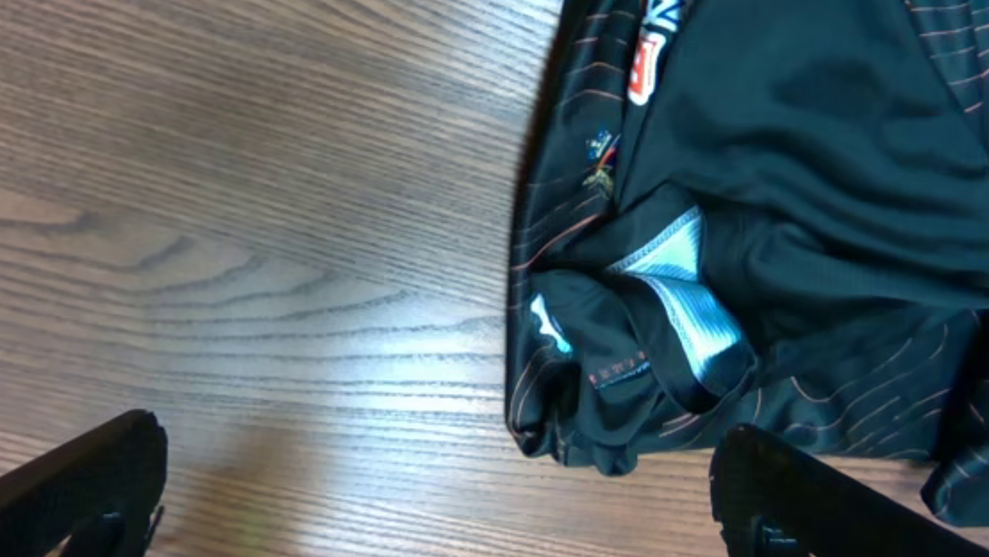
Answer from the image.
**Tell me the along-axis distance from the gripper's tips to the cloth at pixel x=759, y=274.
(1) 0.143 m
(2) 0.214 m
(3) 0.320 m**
1

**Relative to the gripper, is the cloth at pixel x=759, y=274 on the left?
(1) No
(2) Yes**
1

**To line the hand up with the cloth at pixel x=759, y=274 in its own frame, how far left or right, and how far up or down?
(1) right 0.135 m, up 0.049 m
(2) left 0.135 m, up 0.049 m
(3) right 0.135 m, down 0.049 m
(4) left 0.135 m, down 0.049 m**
3

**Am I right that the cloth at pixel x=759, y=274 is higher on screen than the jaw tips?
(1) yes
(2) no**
1

